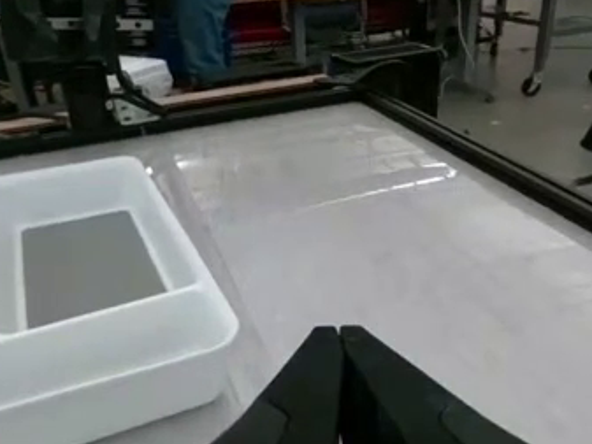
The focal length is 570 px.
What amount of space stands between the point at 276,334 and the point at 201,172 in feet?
0.963

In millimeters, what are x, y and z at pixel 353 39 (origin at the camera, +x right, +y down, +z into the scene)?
(369, -1176, 3736)

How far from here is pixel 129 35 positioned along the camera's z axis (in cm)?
56.1

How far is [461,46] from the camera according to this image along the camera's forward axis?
12.570 feet

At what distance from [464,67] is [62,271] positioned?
3.760 metres

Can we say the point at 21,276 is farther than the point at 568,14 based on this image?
No

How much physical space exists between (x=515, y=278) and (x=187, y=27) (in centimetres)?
246.5

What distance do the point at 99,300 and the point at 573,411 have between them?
0.301m

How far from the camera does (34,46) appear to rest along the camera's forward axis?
486mm

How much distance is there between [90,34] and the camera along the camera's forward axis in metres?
0.518

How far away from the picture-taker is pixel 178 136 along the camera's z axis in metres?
0.721

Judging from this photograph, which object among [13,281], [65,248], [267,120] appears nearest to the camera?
[13,281]

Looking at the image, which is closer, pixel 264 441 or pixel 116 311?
pixel 264 441

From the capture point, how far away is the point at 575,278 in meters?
0.397

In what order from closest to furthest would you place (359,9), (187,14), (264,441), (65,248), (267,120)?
(264,441) < (65,248) < (267,120) < (187,14) < (359,9)

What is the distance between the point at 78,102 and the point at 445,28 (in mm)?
3638

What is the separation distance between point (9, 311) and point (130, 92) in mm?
440

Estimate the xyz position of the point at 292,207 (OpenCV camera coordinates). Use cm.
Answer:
(-0.4, -1.2, 51.8)

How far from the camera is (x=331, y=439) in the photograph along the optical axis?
0.063 m

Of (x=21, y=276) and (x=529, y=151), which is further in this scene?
(x=529, y=151)

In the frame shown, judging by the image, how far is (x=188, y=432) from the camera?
0.942ft

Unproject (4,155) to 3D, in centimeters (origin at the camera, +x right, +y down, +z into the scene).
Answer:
(-35.2, -8.0, 67.9)

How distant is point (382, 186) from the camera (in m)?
0.551
